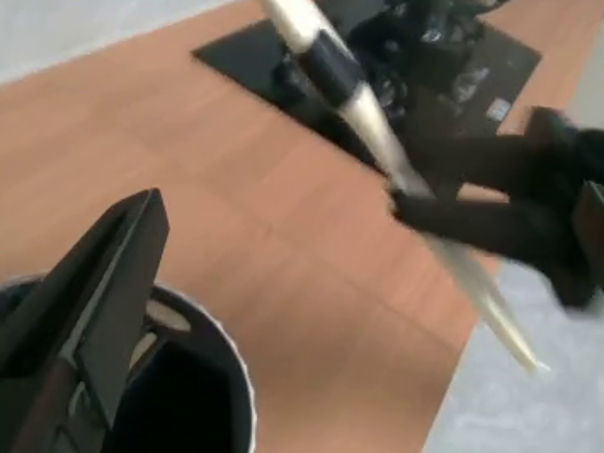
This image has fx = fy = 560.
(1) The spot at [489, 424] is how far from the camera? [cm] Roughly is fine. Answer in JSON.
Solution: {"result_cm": 146}
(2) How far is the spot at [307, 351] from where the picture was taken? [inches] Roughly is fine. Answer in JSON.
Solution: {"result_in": 20}
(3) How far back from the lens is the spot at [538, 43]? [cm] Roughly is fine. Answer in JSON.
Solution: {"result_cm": 116}
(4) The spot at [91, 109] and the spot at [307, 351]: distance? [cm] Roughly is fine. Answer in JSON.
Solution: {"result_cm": 36}
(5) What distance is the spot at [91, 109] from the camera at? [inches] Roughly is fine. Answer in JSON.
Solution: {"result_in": 24}
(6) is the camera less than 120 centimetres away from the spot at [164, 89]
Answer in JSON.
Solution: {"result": true}
